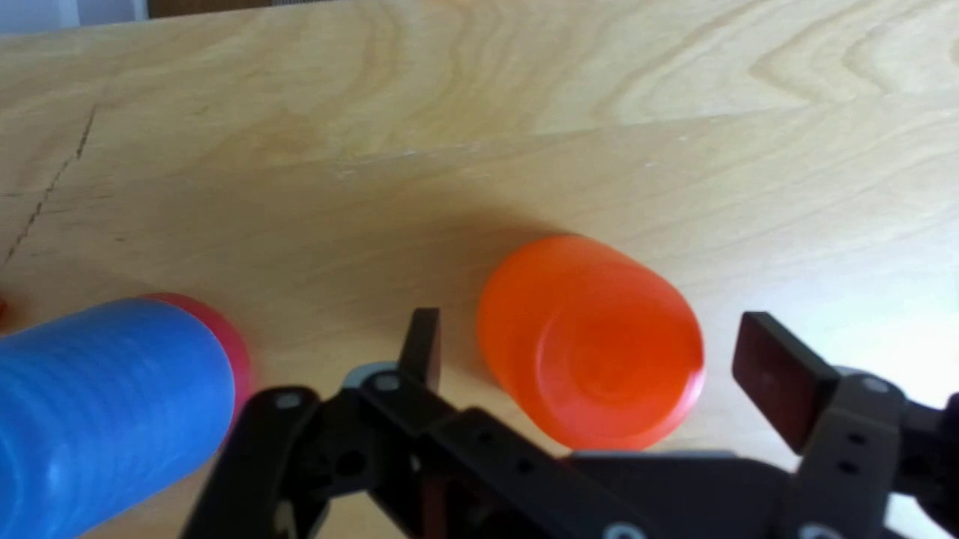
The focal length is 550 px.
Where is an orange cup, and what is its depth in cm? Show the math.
Pixel: (591, 351)
Opposite edges: (521, 407), (662, 277)
Size in the image = √((662 - 521)² + (407 - 277)²) = 192 px
Actual size ≈ 5.6 cm
Depth = focal length × actual size / size in the image = 550 × 5.6 / 192 = 16.0 cm
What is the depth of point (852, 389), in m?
0.114
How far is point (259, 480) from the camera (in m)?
0.087
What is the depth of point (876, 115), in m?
0.237
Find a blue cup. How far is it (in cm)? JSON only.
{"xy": [112, 407], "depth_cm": 16.0}
